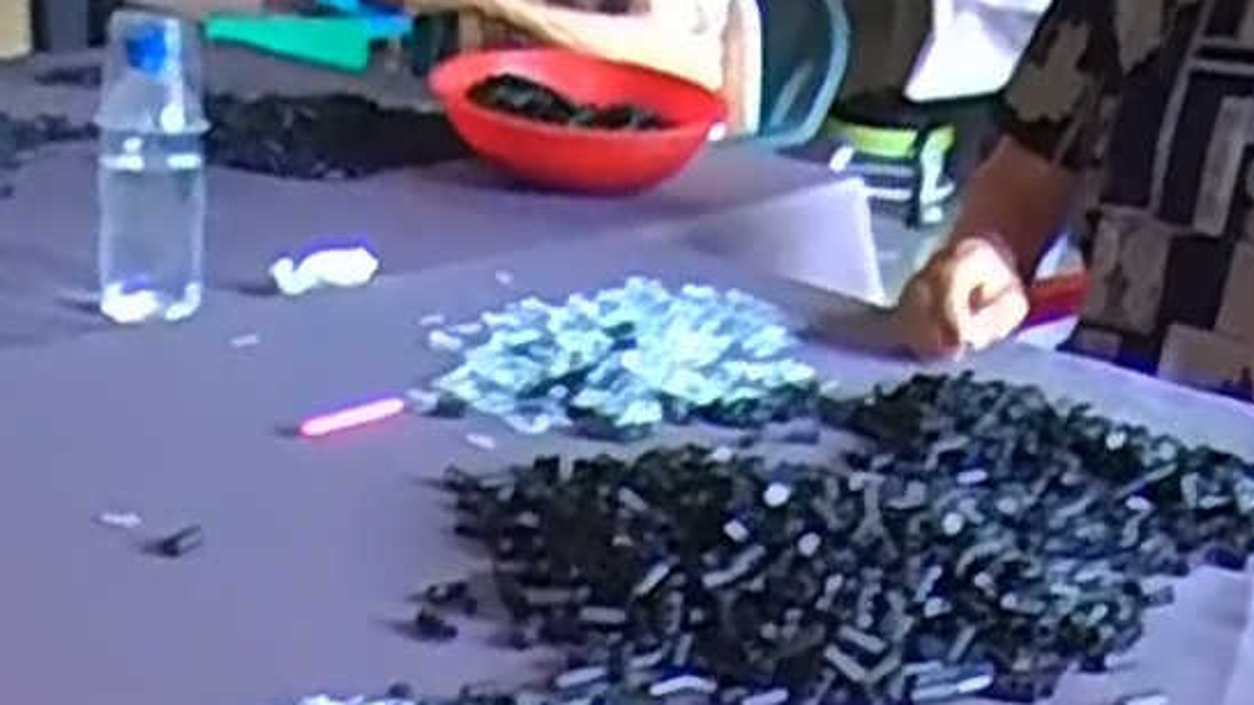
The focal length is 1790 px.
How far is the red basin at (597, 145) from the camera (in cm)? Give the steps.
Opposite edges: (428, 78), (707, 143)
Real span ≈ 24.3 cm
Apparent span = √((707 - 428)² + (143 - 78)²) = 286 px
Distance = focal length · real span / apparent span = 1790 · 24.3 / 286 = 152.1 cm
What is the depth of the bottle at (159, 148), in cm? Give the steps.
Opposite edges: (147, 11), (147, 322)
Real span ≈ 19.1 cm
Apparent span = 322 - 11 = 311 px
Distance = focal length · real span / apparent span = 1790 · 19.1 / 311 = 109.9 cm
